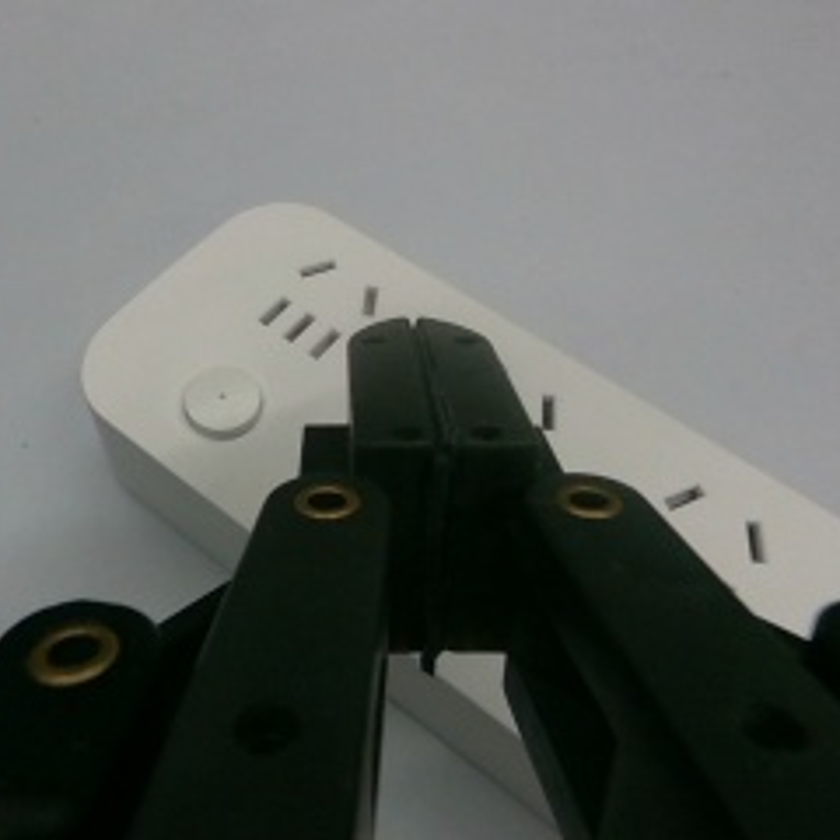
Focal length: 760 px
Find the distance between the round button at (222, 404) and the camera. 13.8 cm.
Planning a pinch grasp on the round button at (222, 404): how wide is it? 1.4 cm.
